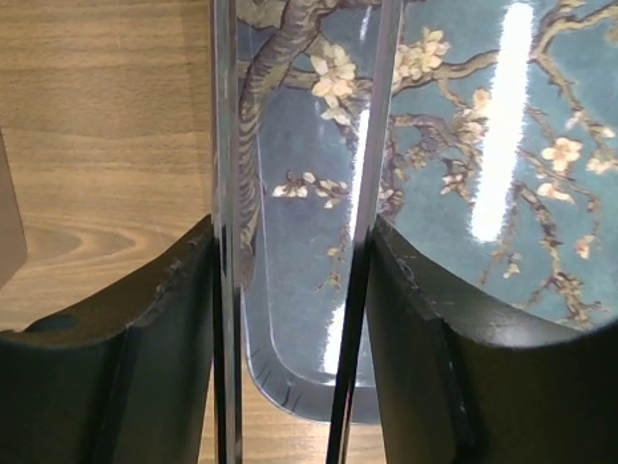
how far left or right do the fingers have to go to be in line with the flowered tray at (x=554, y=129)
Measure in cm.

Right 11.0cm.

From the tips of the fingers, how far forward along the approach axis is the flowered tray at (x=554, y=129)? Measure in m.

0.068m.

